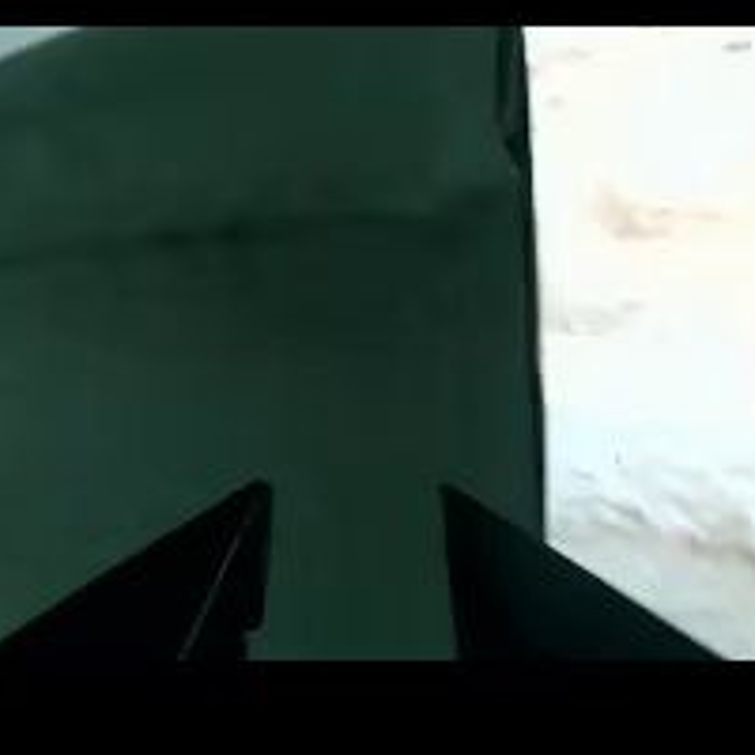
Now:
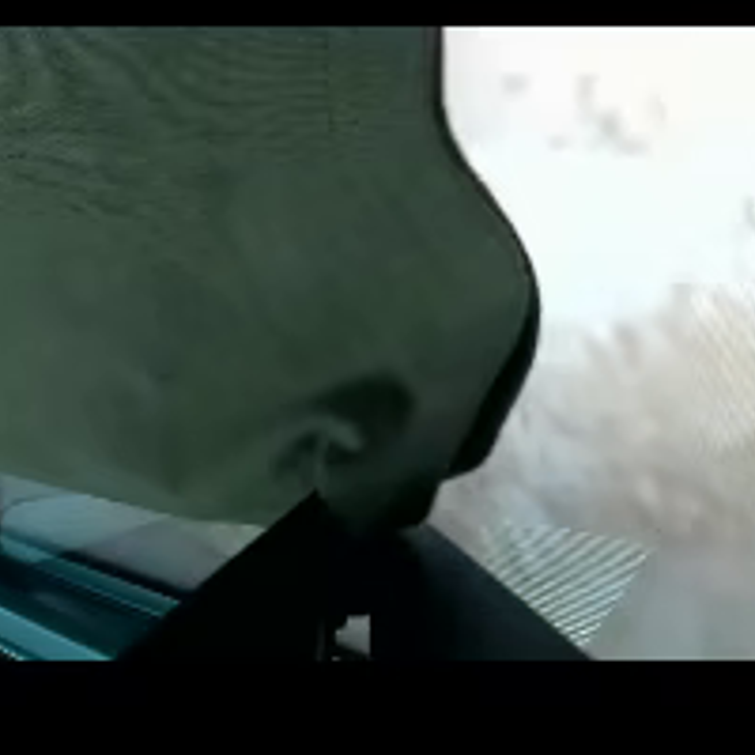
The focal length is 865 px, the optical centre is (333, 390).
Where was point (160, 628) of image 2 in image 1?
on the gripper
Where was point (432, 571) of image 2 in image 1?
on the gripper
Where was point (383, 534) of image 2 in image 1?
on the gripper
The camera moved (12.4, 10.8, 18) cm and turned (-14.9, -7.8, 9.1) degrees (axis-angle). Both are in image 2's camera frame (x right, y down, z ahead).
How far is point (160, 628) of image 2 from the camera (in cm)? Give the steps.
Same point in image 1: it moves with the camera, so can't triangulate
Depth: about 10.6 cm
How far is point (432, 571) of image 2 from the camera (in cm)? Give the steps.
Same point in image 1: it moves with the camera, so can't triangulate
Depth: about 12.2 cm
